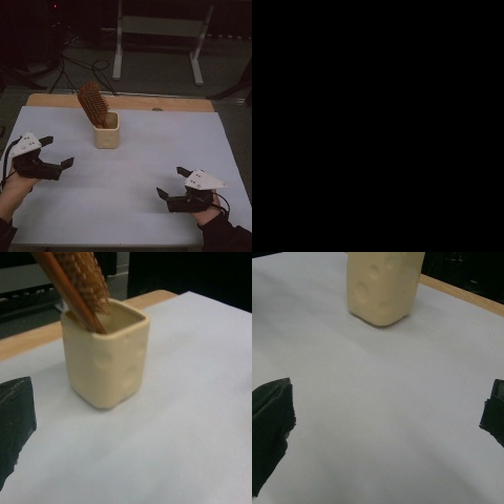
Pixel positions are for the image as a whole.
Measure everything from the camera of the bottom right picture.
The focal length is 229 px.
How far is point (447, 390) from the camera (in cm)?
25.2
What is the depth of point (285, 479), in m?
0.17
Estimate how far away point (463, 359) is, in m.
0.29
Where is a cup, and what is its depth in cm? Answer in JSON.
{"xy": [384, 285], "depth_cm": 28.2}
